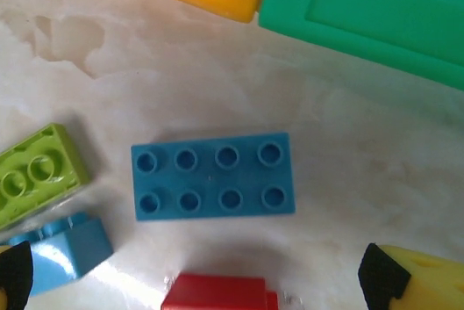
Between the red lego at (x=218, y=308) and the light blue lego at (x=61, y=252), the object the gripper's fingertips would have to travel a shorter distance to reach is the red lego.
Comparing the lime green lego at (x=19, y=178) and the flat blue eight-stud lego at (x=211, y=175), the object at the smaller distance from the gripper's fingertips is the flat blue eight-stud lego.
